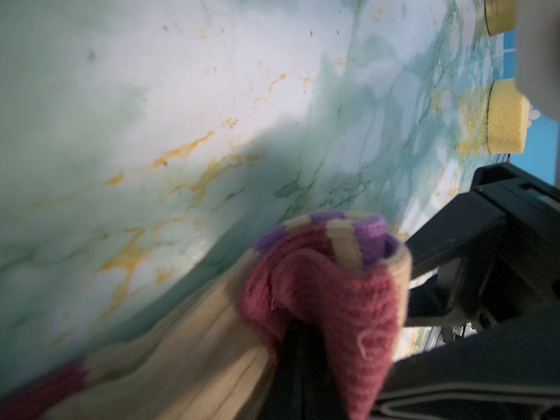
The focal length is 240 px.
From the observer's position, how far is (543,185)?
86 mm

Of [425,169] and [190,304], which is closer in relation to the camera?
[190,304]

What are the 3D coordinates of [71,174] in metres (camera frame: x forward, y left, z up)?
(0.055, 0.045, 0.007)

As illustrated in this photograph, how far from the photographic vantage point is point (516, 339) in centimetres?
5.9

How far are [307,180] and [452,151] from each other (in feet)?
0.652

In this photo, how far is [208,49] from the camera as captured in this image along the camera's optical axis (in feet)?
0.220

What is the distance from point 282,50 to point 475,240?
9.7cm

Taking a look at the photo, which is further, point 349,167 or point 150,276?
point 349,167

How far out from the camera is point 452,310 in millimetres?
106

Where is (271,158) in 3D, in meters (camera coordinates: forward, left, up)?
(0.086, 0.003, 0.018)

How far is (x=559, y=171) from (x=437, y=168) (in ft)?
0.391

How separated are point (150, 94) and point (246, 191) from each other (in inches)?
1.45

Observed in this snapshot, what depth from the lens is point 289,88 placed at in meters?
0.086

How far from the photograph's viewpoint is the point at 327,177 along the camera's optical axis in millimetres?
106

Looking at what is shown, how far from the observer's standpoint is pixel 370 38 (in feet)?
0.371

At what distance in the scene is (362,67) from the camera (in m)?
0.112

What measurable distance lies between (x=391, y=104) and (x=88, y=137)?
0.465ft

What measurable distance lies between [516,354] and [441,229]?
4.2 cm

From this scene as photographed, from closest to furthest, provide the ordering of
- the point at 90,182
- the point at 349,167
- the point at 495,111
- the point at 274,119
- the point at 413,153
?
1. the point at 90,182
2. the point at 274,119
3. the point at 349,167
4. the point at 413,153
5. the point at 495,111

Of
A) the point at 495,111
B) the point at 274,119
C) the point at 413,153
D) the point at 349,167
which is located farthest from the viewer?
the point at 495,111

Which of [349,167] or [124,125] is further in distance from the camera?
[349,167]

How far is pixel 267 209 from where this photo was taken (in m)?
0.088

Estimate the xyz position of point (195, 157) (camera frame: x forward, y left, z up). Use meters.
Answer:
(0.070, 0.024, 0.015)
